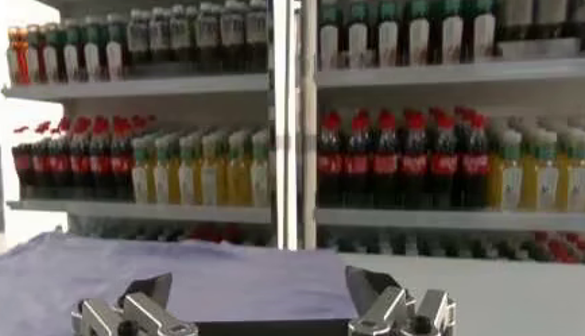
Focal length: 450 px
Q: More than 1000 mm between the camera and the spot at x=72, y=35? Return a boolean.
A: false
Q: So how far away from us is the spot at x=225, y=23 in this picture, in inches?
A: 29.9 in
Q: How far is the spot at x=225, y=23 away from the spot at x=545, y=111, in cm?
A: 59.7 cm
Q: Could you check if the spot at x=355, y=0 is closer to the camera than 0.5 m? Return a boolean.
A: false
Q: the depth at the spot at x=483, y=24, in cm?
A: 69.1 cm
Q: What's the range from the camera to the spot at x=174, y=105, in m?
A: 0.945 m
